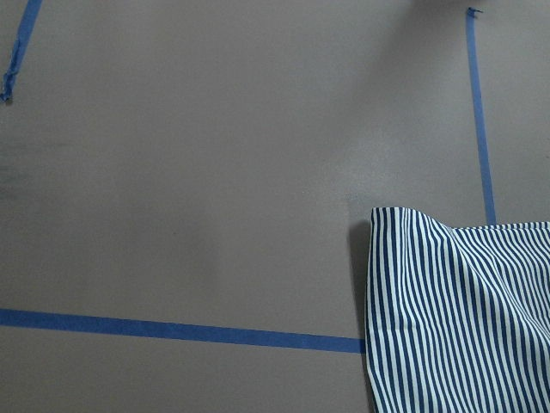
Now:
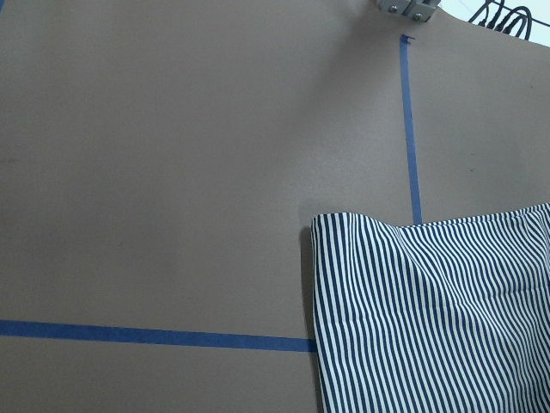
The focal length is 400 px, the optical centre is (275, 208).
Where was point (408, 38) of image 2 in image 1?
[475, 11]
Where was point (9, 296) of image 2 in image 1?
[61, 288]
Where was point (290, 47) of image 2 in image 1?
[348, 22]
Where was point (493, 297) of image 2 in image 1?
out of view
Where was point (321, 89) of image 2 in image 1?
[383, 67]
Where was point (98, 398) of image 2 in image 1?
[154, 400]
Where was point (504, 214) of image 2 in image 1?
out of view
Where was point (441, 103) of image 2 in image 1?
[514, 82]
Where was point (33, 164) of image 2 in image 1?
[84, 148]
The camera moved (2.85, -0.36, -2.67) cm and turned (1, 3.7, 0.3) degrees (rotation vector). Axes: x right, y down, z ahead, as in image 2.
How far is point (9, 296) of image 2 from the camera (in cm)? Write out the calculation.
Same point in image 1: (61, 288)
Lens distortion: small
With the camera's turn undone = (61, 288) rotated by (-1, -3.7, -0.3) degrees = (26, 300)
Shift in x = 26 - 9 = 17 px
Pixels from centre = 26 - 275 = -249 px
Depth = (focal length · move right - pixels from centre · move ahead) / shift = (400 · 2.85 - (-249) · (-2.67)) / 17 = (1140 - 664.83) / 17 = 475.17 / 17 = 28.0 cm
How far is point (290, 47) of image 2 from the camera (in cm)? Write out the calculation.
Same point in image 1: (348, 22)
Lens distortion: small
With the camera's turn undone = (348, 22) rotated by (-1, -3.7, -0.3) degrees = (320, 32)
Shift in x = 320 - 290 = 30 px
Pixels from centre = 320 - 275 = 45 px
Depth = (focal length · move right - pixels from centre · move ahead) / shift = (400 · 2.85 - 45 · (-2.67)) / 30 = (1140 - (-120.15)) / 30 = 1260.15 / 30 = 42.0 cm
